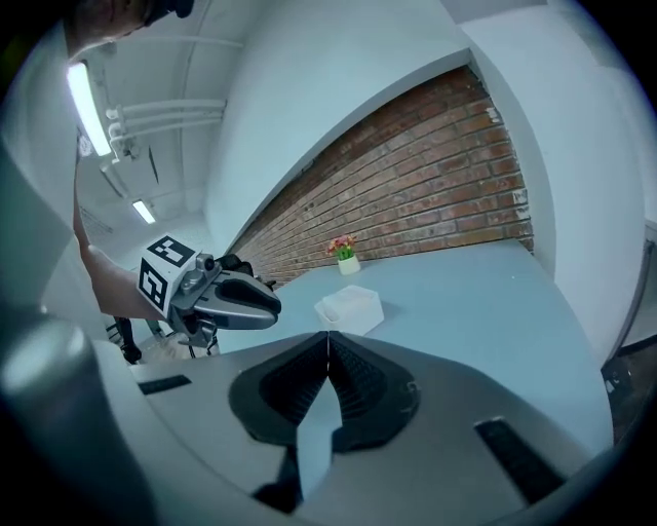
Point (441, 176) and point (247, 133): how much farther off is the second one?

50.6 centimeters.

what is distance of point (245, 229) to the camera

200.5 centimeters.

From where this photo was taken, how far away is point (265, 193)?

109.8 centimeters.

